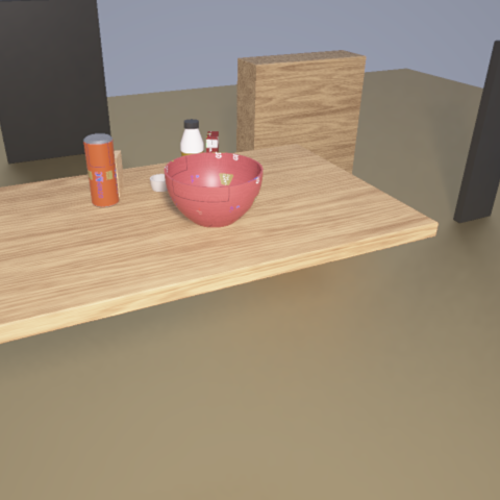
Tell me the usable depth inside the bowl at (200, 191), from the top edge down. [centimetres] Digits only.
9.1
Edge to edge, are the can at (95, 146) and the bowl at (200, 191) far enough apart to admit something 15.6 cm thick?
No
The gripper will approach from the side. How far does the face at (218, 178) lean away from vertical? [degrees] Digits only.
24
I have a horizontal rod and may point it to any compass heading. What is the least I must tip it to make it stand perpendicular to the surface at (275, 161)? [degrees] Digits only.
90
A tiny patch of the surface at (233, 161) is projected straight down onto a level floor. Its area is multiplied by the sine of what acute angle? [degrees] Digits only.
5
